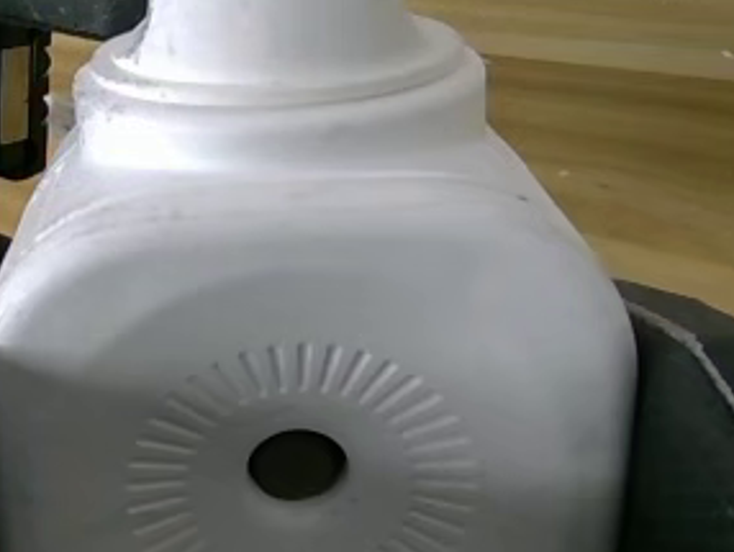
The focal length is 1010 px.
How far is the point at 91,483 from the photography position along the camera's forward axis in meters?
0.083

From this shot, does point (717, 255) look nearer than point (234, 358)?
No

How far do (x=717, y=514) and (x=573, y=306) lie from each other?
18 millimetres

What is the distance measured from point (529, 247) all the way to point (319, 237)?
0.016 meters

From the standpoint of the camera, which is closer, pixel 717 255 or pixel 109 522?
pixel 109 522

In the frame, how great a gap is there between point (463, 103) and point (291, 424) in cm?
3.0

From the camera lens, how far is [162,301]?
76mm

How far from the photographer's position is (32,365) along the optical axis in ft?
0.253

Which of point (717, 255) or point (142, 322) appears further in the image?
point (717, 255)

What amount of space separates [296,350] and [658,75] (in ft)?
0.948

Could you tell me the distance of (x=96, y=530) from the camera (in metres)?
0.085

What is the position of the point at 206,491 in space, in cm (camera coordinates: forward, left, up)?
(8.5, 1.4, -1.8)

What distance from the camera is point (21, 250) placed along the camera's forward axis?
0.083 meters

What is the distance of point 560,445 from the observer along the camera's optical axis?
85 millimetres

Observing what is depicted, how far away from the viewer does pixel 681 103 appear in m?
0.336

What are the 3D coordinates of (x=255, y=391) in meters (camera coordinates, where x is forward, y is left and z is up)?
(0.081, 0.009, -0.009)

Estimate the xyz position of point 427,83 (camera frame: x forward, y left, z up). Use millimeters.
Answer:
(82, -5, 15)

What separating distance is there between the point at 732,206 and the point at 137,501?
0.269 m

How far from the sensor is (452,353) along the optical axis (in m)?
0.081

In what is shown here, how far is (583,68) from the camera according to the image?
356 millimetres

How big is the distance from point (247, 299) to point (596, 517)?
36 mm
